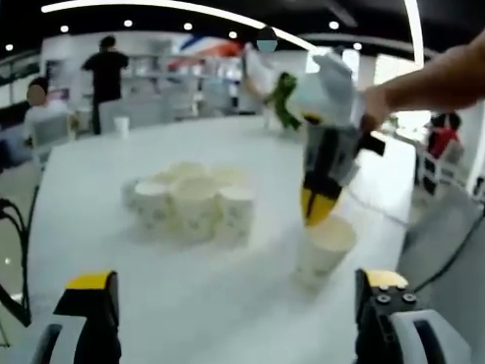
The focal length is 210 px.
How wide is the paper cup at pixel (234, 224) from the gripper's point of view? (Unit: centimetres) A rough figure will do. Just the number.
5
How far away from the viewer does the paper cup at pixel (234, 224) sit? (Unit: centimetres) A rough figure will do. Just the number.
30
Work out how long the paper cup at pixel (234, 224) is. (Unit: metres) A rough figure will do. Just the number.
0.09
